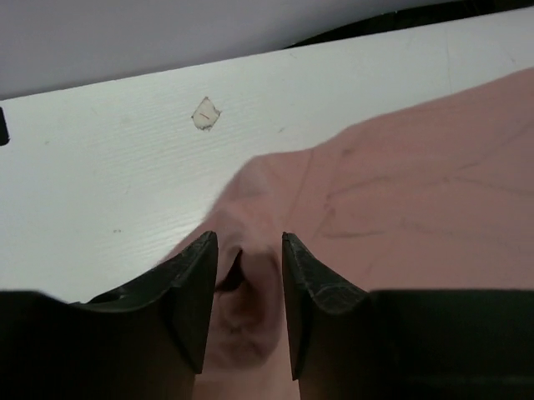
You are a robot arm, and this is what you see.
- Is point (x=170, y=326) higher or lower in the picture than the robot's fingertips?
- Lower
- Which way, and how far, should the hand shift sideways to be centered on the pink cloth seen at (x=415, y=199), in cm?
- Right by 15.2 centimetres
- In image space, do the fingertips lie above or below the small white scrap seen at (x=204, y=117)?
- Below
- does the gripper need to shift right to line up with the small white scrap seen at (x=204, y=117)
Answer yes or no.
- No
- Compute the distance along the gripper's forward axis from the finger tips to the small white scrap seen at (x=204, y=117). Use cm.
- 15.9 centimetres
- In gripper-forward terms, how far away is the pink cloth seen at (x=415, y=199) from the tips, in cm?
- 11.8 centimetres
